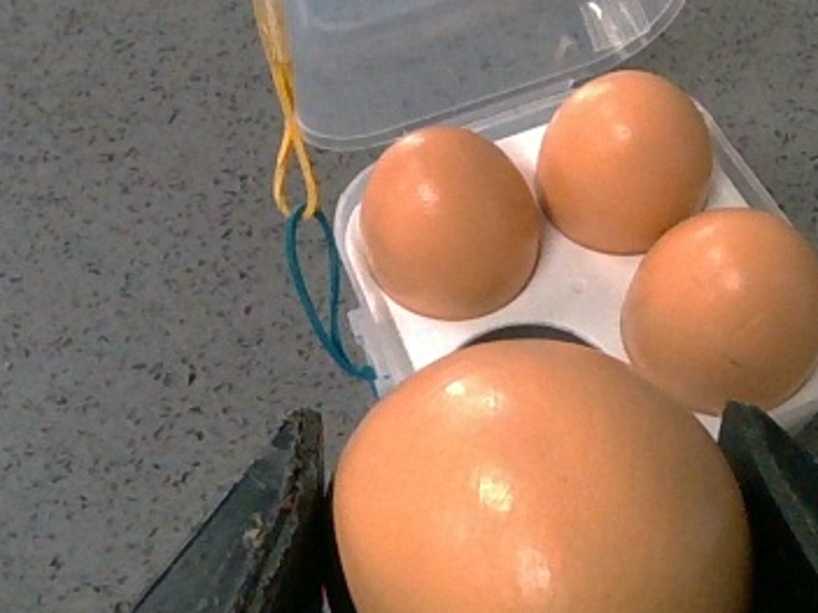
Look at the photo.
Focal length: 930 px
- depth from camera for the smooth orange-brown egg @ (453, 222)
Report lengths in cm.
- 20.0 centimeters
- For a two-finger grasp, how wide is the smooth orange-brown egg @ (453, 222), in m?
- 0.041 meters
